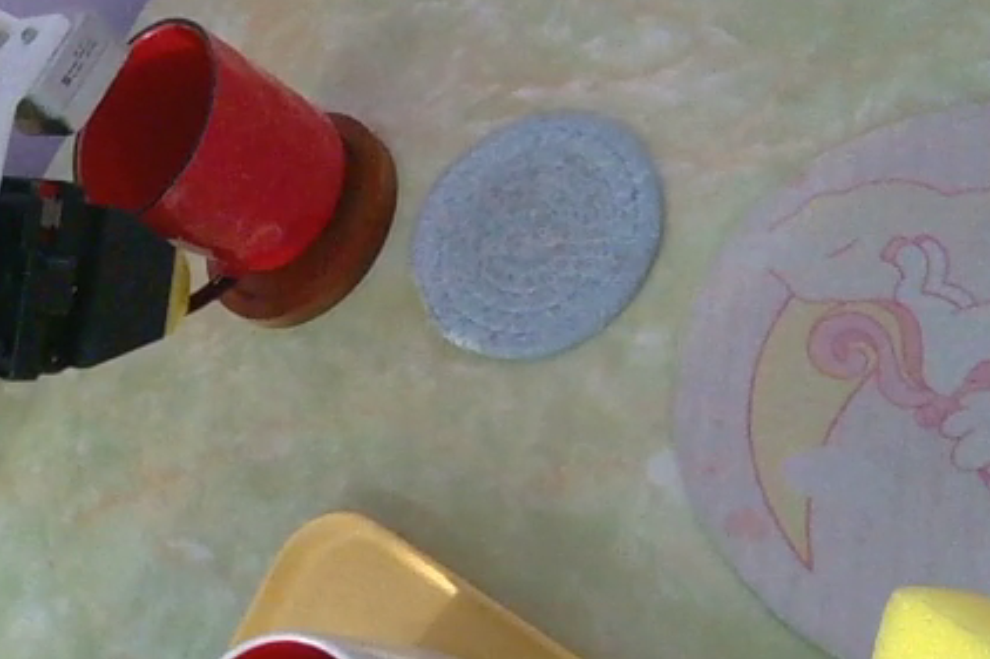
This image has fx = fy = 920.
[INFO] width of the grey coaster @ (540, 231) in scene: 10.3 cm
[INFO] distance the red cup @ (233, 132) to the brown coaster @ (285, 296): 9.0 cm
[INFO] depth to the brown coaster @ (285, 296): 41.5 cm
[INFO] sensor-to-grey coaster @ (540, 231) distance: 35.7 cm
